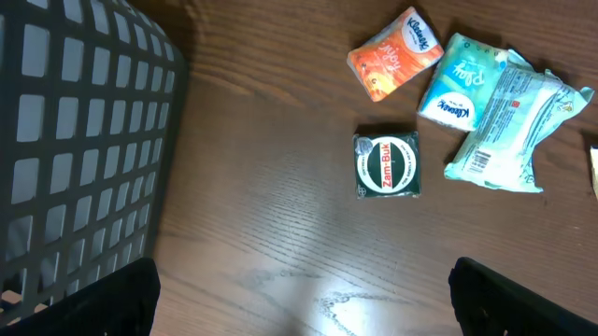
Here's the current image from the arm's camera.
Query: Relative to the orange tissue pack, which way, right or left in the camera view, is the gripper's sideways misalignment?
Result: Left.
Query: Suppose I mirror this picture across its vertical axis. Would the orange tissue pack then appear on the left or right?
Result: Left.
